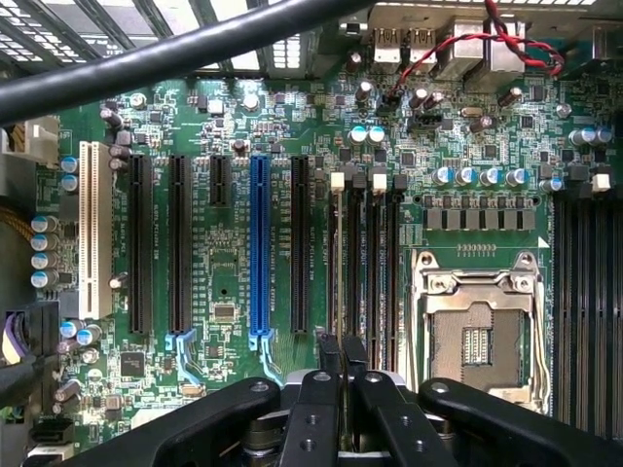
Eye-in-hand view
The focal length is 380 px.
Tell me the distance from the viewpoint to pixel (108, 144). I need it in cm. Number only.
19.7

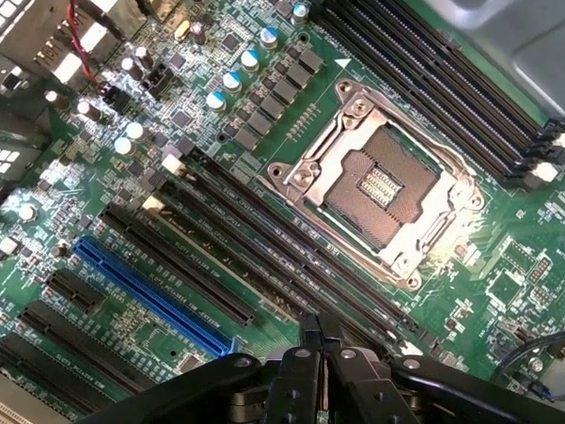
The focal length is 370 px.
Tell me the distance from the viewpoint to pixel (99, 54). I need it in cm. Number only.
17.6

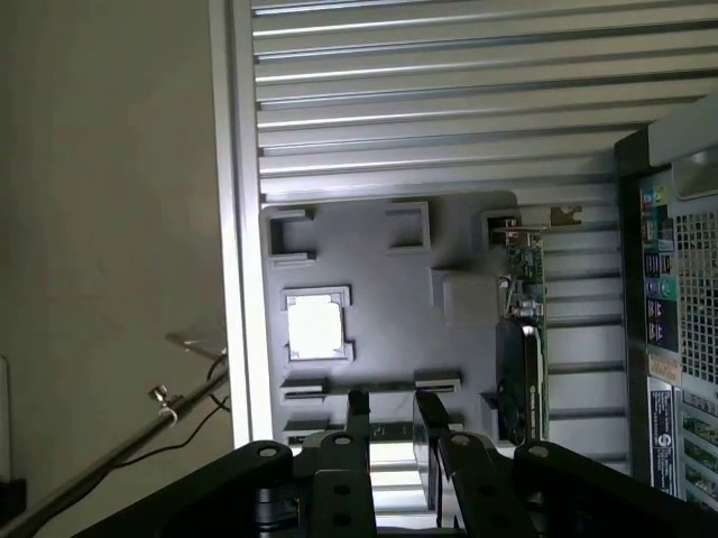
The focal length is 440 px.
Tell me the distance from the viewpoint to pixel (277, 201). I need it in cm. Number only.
38.6

